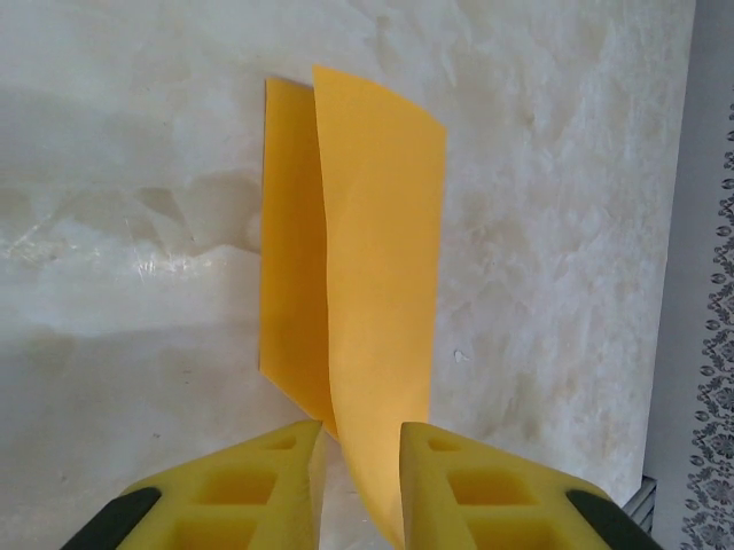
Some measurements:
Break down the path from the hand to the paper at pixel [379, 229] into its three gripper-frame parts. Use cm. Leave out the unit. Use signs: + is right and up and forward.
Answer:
[0.6, 1.0, 10.3]
